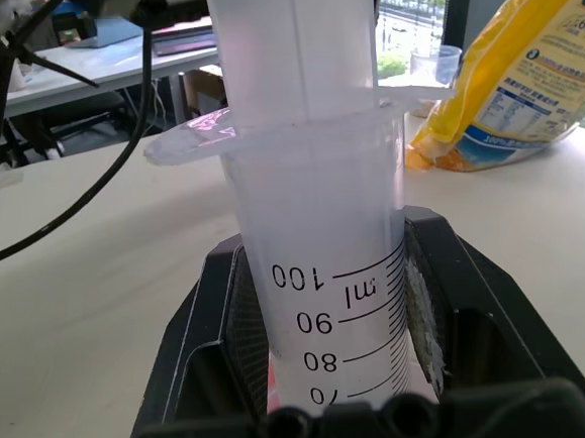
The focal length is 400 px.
distance from camera to the surface at 249,308?
1. 4 cm 2. 8 cm 3. 13 cm 4. 23 cm
Answer:
2.
distance from camera to the surface at 238,404?
1. 27 cm 2. 13 cm 3. 56 cm 4. 6 cm
Answer:
4.
distance from camera to the surface at 420,321?
1. 8 cm 2. 11 cm
Answer:
1.
distance from camera to the surface at 253,195?
1. 34 cm 2. 7 cm 3. 16 cm
Answer:
2.
